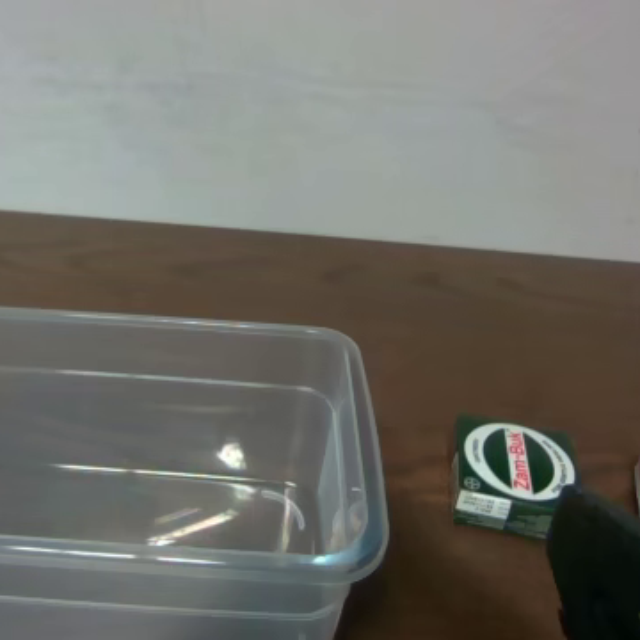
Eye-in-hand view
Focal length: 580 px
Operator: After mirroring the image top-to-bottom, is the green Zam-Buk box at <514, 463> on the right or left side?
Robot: Right
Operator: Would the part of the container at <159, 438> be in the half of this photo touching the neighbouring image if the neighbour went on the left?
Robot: Yes
